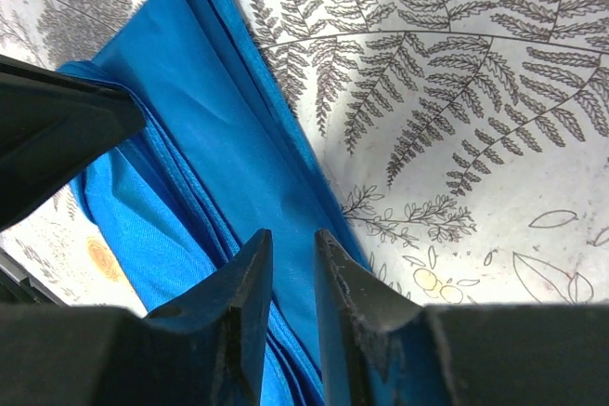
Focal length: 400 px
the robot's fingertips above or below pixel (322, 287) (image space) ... above
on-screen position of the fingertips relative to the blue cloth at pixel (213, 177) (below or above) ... below
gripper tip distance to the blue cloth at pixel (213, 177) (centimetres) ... 5.7
